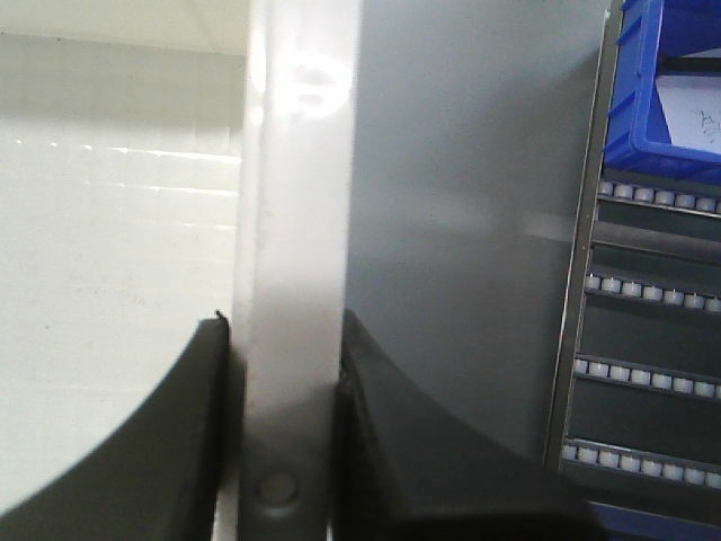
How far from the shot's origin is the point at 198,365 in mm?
93

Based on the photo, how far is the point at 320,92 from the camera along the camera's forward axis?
96 millimetres

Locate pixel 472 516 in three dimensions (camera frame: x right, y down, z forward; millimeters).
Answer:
(10, 24, 50)

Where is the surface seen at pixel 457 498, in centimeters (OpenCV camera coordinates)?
(1.0, 2.4, 5.4)

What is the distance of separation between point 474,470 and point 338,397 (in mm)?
35

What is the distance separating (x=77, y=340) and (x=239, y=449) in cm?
25.9

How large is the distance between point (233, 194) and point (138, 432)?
27.1cm

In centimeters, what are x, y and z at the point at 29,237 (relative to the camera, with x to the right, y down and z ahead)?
(-17.6, -0.8, 30.3)

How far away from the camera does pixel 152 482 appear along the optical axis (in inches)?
2.48

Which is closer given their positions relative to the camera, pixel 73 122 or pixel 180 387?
pixel 180 387

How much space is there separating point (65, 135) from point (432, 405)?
29.5cm

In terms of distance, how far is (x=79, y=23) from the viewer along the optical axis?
27.3 centimetres

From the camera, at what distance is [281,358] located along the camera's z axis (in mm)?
93

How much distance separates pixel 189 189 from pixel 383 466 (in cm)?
28.1

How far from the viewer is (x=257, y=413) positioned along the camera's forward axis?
9.0cm

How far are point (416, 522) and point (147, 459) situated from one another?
36 mm

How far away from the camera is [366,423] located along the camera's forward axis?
7.5cm

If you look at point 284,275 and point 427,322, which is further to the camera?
point 427,322

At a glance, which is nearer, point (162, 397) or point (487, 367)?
point (162, 397)

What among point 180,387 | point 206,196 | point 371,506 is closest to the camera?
point 371,506

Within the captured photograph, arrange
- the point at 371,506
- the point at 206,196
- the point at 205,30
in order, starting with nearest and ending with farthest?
1. the point at 371,506
2. the point at 205,30
3. the point at 206,196

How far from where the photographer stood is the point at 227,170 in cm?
32.9

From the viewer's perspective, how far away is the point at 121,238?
30.7cm
